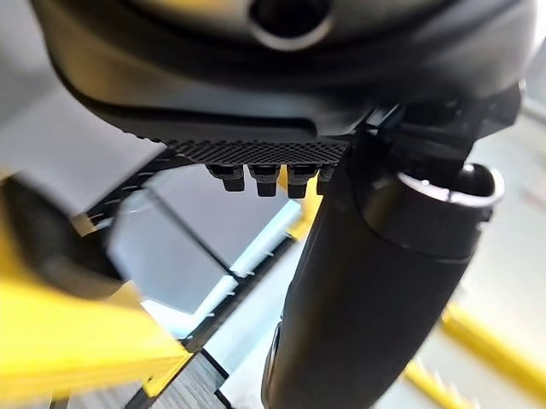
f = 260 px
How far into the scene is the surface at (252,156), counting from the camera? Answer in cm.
Approximately 9.2 centimetres.

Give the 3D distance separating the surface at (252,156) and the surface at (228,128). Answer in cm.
Approximately 2.9 centimetres.

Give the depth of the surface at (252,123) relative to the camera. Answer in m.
Approximately 0.061 metres.

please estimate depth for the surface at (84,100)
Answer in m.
Approximately 0.064 metres.

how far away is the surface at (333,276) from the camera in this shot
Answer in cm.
Approximately 7.2 centimetres.

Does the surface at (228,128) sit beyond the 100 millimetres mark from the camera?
Nope.

